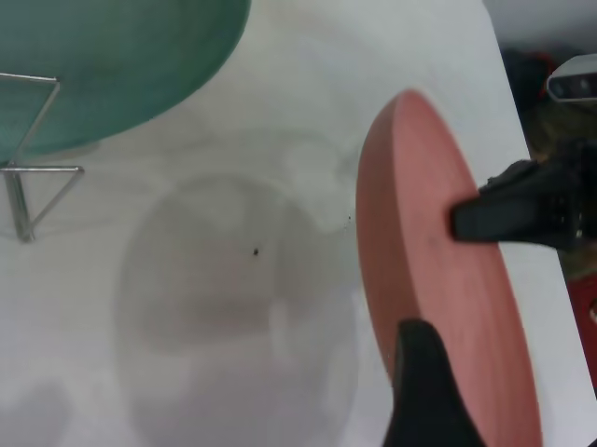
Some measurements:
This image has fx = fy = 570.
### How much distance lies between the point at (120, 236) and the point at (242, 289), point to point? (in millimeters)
89 mm

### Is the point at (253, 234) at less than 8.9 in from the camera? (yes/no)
no

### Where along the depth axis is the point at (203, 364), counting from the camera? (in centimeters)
34.6 cm

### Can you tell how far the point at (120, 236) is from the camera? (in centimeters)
33.2 cm

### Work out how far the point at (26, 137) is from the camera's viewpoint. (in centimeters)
27.2 cm

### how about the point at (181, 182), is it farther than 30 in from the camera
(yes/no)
no

